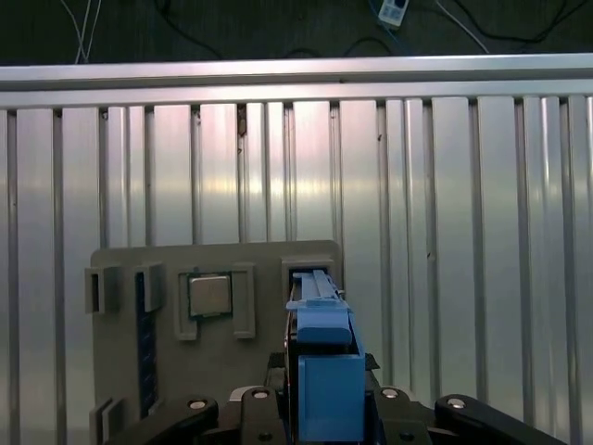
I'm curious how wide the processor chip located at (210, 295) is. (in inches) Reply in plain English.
The span of the processor chip located at (210, 295) from edge to edge is 1.3 inches.
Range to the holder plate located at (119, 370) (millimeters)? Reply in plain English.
The camera sees the holder plate located at (119, 370) at a depth of 302 millimeters.
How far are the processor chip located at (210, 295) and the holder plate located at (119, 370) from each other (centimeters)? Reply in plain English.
From the processor chip located at (210, 295) to the holder plate located at (119, 370) it is 10.1 centimeters.
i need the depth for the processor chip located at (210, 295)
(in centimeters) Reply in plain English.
The camera is separated from the processor chip located at (210, 295) by 29.4 centimeters.
